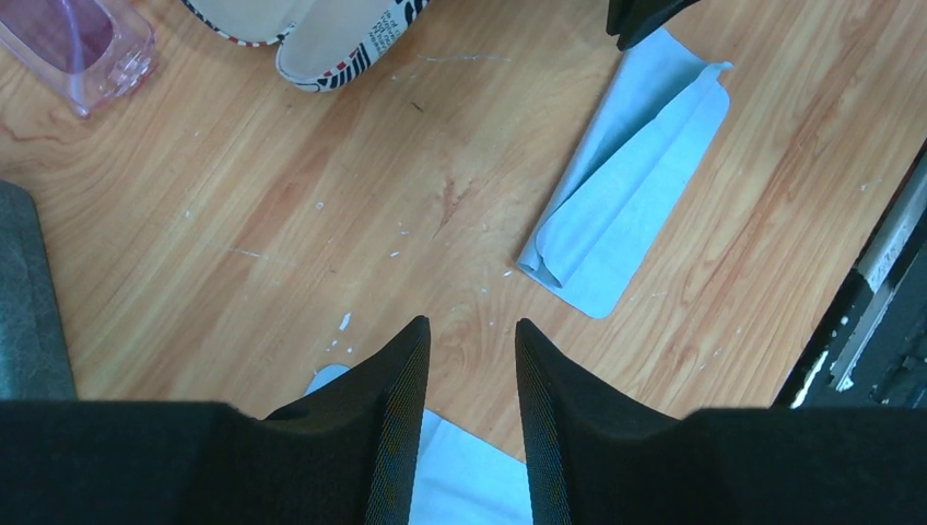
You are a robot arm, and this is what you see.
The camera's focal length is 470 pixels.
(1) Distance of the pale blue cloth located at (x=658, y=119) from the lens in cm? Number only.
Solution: 22.2
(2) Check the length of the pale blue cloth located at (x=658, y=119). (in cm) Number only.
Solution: 14.4
